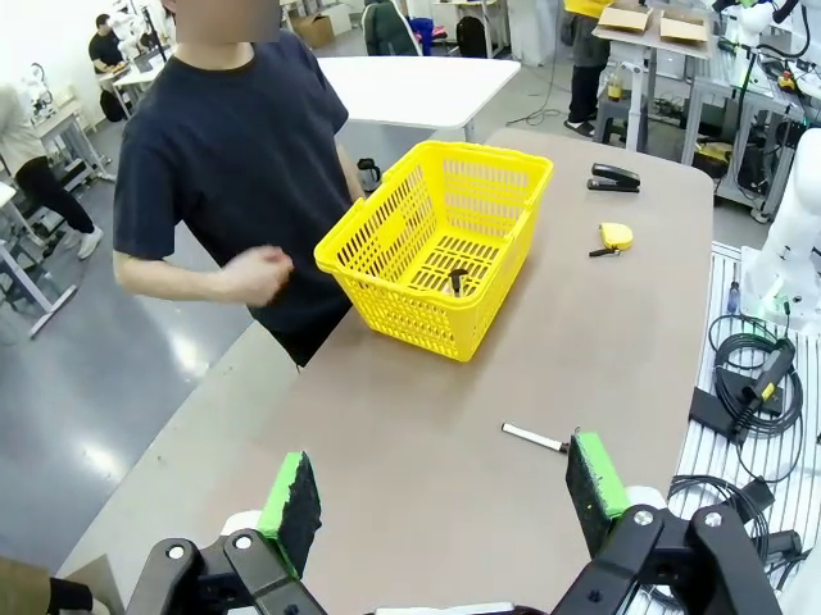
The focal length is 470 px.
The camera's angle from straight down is 42°.
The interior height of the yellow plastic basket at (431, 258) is 18.4 cm.
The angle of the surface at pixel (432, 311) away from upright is 15°.
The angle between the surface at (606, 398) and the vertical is 90°.
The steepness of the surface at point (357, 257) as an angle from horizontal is 78°.
